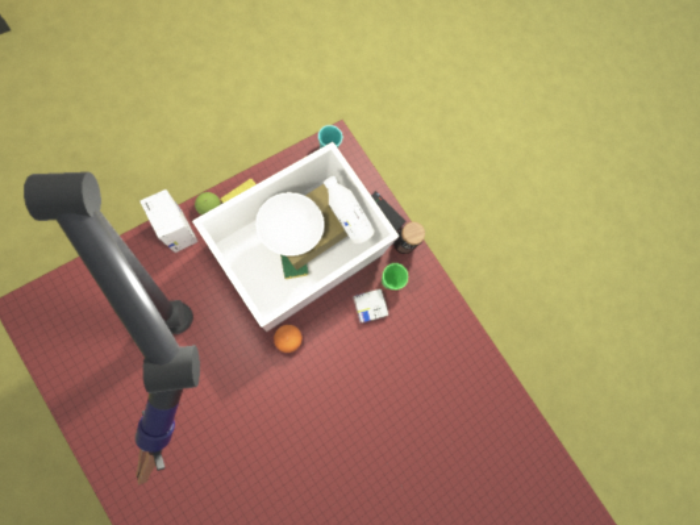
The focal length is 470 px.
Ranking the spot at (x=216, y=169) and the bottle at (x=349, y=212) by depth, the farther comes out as the spot at (x=216, y=169).
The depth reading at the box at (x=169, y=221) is 1.17 metres.
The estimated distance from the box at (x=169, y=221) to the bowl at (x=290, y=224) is 0.29 metres.
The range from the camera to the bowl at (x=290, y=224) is 1.24 metres.
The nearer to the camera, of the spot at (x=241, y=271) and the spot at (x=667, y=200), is the spot at (x=241, y=271).
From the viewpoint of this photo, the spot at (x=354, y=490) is 1.26 metres away.
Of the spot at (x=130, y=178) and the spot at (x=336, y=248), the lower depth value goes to the spot at (x=336, y=248).
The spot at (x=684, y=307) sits 2.32 metres from the camera.
